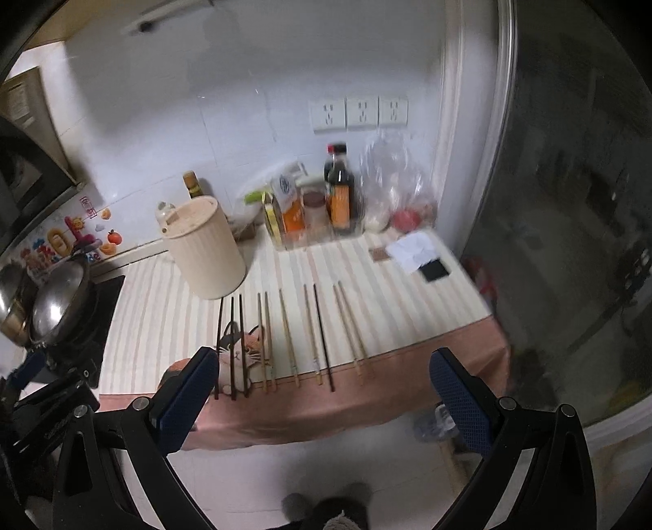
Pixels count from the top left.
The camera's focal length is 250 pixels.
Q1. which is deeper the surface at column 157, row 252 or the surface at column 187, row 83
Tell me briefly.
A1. Farther: the surface at column 157, row 252

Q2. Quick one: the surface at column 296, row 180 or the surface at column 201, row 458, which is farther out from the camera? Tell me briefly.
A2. The surface at column 201, row 458 is the farther one.

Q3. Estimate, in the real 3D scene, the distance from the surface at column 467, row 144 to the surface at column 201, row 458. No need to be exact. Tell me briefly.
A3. Roughly 62 inches.

